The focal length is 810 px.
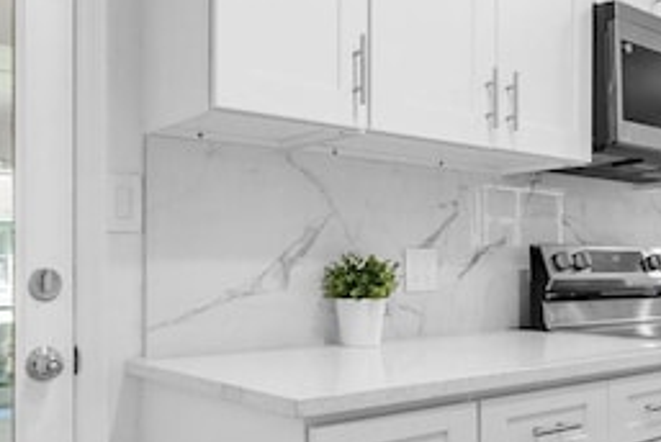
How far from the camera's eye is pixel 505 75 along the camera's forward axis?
2.08m

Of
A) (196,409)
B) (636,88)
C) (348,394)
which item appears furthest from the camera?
(636,88)

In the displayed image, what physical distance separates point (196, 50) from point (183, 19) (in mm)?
96

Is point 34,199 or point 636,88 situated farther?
point 636,88

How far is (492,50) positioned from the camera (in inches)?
80.9

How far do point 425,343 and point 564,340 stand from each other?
38cm

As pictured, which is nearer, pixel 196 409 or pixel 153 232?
pixel 196 409

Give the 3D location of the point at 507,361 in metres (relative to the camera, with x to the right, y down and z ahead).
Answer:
(0.38, 0.30, 1.73)

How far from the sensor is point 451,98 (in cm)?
196

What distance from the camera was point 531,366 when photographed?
1621 millimetres

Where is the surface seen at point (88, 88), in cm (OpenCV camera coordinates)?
(-51, -28, 173)

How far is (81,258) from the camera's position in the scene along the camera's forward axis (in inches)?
66.9

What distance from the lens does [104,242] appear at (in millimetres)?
1731

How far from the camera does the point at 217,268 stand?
1915 millimetres

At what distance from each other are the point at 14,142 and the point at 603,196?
6.84 feet

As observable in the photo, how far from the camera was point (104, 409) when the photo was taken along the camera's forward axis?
1704 mm

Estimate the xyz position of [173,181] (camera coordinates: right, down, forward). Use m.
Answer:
(-0.36, -0.09, 1.86)

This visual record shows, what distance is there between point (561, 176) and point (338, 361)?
1.28 meters

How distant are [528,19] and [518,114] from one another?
0.26m

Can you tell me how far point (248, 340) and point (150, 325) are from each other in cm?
26

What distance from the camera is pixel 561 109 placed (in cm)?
224

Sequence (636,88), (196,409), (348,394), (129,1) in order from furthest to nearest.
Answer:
(636,88), (129,1), (196,409), (348,394)

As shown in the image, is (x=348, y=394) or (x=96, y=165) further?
(x=96, y=165)
